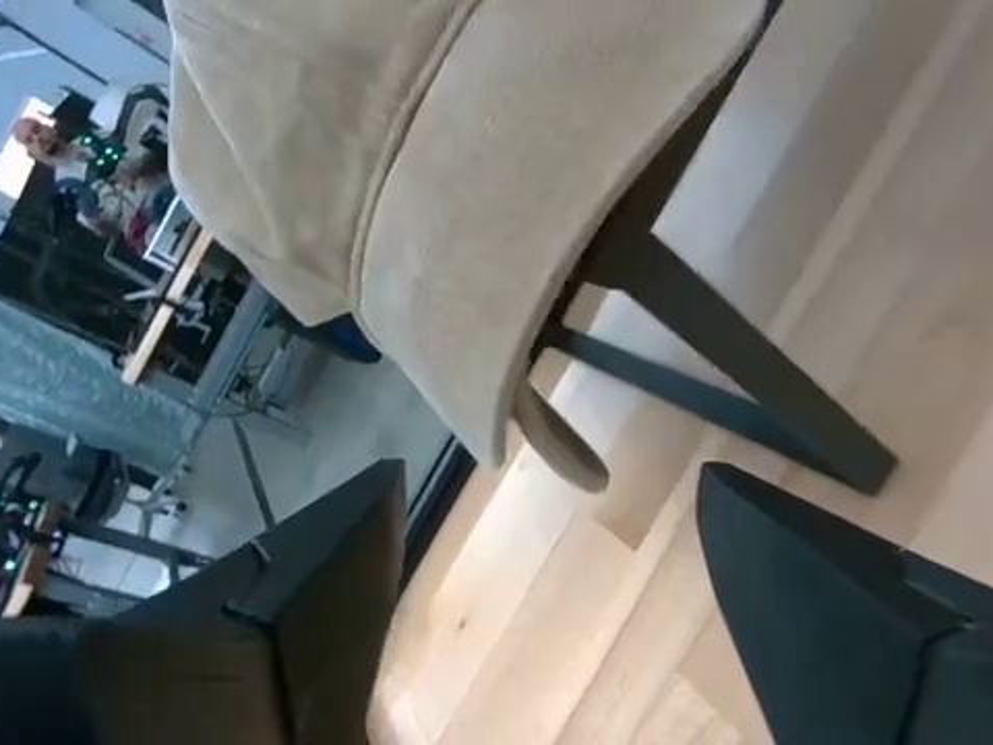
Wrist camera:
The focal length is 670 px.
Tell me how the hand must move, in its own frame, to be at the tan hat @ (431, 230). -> Left: 2.1 centimetres, up: 3.3 centimetres, forward: 7.7 centimetres.
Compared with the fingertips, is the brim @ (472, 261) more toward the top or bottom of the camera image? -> Top.
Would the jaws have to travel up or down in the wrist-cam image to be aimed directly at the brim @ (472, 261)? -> Up.
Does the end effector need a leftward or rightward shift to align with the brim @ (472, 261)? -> Left.
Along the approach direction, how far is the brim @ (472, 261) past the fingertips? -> About 6.6 centimetres.
